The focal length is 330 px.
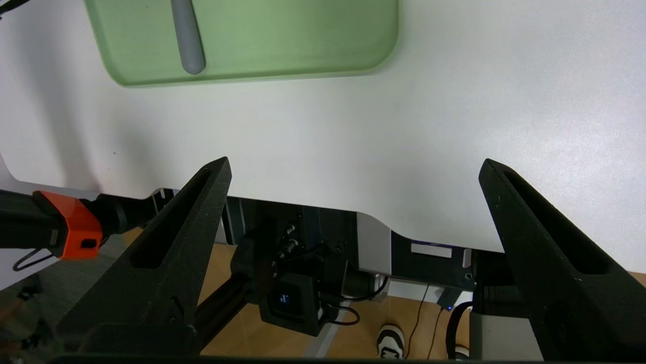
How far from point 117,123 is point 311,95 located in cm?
32.0

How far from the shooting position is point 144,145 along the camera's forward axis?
1.517 ft

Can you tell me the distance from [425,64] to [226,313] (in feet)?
1.182

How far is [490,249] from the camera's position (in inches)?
12.15

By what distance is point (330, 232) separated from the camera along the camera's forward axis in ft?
1.683

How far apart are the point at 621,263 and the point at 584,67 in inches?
6.38

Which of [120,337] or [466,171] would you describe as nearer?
[120,337]

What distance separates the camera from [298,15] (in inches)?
11.96

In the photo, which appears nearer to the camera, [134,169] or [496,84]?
[496,84]

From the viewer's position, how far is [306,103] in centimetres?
33.3

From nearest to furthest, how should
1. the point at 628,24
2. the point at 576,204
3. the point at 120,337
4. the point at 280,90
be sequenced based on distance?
the point at 120,337
the point at 628,24
the point at 576,204
the point at 280,90

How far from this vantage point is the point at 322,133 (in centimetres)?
33.9

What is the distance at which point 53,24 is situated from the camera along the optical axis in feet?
1.478

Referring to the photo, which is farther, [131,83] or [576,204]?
[131,83]

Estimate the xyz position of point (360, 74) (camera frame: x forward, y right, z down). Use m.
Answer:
(0.297, 0.031, -0.100)

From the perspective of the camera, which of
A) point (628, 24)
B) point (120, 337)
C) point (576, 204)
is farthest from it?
point (576, 204)

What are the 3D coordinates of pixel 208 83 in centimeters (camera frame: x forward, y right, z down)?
(37.4, -13.4, -11.5)

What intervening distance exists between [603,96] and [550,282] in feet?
0.752

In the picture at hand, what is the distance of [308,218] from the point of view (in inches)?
20.47

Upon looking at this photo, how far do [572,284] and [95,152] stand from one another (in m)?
0.622

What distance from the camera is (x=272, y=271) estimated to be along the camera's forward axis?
489mm

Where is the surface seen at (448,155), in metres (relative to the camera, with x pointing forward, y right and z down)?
(0.293, 0.110, -0.025)

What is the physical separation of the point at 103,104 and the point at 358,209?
401mm
